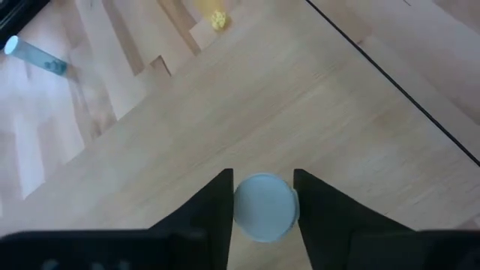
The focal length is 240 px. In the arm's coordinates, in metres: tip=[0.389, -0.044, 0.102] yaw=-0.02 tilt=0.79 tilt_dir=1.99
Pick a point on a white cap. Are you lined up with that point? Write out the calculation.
White cap: at (262, 208)
Spot straight below the gripper: (264, 179)
Offset right in the picture ≈ 0.002 m
Offset up in the picture ≈ -0.013 m
Picture right, in the arm's axes = (cos(yaw), sin(yaw)) = (cos(-0.02), sin(-0.02)) = (1.000, -0.020)
Picture up, in the arm's axes = (-sin(yaw), cos(yaw)) = (0.020, 1.000)
Move = offset right · picture right + offset up · picture up = 0.002 · (1.000, -0.020) + (-0.013) · (0.020, 1.000) = (0.002, -0.013) m
Goal = tip + move = (0.389, -0.044) + (0.002, -0.013) = (0.391, -0.057) m
Length of the move = √(0.002² + (-0.013)²) = 0.013 m
Lined up (within 0.02 m)? 0.013 < 0.02, so yes
